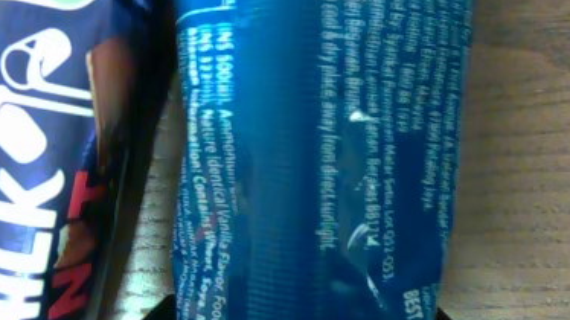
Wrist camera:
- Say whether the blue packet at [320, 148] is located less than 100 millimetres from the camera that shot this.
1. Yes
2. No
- 1.
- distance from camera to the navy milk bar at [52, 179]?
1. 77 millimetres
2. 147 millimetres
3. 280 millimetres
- 1.
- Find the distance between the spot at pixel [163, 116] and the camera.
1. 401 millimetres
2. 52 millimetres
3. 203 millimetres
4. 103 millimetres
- 4.
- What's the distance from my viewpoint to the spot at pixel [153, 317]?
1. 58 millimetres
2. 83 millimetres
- 2.
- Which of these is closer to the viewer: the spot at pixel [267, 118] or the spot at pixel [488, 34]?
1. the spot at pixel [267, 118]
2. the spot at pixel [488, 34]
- 1.
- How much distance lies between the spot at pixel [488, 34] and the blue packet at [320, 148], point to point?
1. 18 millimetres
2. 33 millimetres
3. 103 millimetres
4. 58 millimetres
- 4.
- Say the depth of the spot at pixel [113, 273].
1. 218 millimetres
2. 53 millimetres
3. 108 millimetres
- 3.
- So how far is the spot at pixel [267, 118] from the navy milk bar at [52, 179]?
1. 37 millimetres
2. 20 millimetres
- 1.
